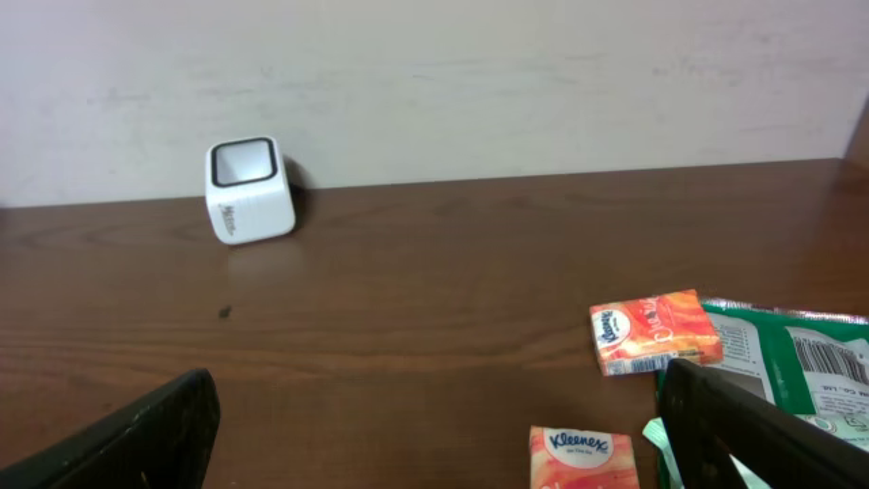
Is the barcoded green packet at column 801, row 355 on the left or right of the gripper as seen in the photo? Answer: right
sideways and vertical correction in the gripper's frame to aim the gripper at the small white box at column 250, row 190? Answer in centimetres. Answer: left: 19.9, then down: 7.6
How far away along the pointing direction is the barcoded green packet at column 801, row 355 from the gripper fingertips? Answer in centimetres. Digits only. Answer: 16.4
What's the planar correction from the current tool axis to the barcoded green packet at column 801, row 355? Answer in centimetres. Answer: right: 24.6, then down: 11.8
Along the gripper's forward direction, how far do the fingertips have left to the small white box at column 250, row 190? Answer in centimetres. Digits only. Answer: 38.5
